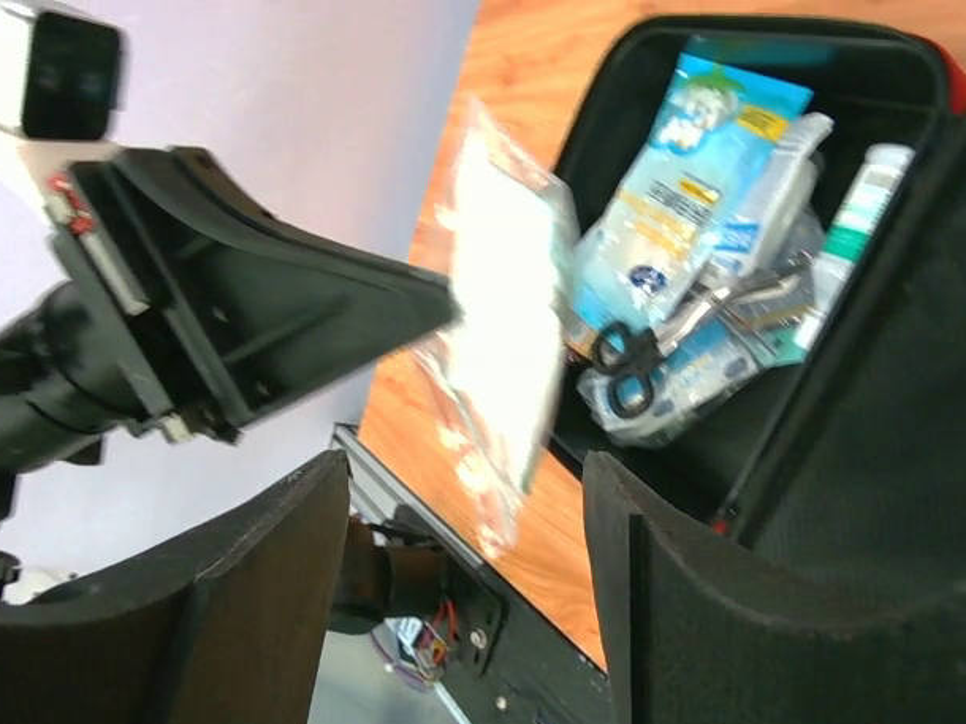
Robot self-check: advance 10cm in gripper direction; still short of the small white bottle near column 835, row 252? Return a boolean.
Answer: True
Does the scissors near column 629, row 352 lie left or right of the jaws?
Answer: Right.
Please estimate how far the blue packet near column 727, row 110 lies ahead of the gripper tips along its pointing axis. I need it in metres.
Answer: 0.290m.
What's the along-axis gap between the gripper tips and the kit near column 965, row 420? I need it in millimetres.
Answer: 66mm.
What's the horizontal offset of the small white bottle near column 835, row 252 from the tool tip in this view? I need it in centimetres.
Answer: 17.0cm right.
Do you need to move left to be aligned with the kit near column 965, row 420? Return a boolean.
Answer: False
